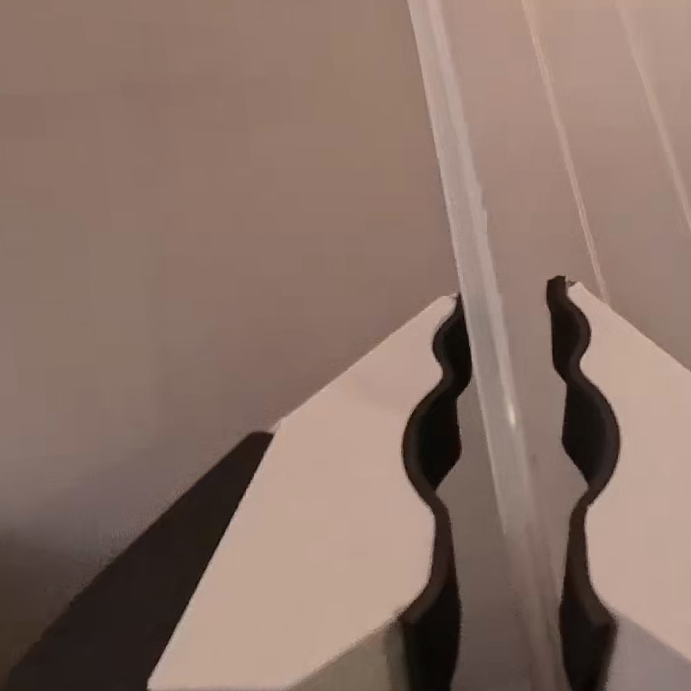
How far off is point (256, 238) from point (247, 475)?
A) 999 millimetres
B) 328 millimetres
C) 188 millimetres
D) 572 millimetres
C)
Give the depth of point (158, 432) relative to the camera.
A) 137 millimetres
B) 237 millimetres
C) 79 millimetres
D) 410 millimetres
B)
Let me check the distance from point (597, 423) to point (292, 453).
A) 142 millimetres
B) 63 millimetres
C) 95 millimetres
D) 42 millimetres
D)
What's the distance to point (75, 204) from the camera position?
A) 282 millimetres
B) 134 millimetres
A)
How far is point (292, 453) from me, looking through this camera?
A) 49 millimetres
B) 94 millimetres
B)
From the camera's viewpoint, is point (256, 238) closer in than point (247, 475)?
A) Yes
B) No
B)
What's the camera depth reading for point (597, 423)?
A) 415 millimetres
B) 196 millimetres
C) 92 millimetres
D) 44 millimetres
C)
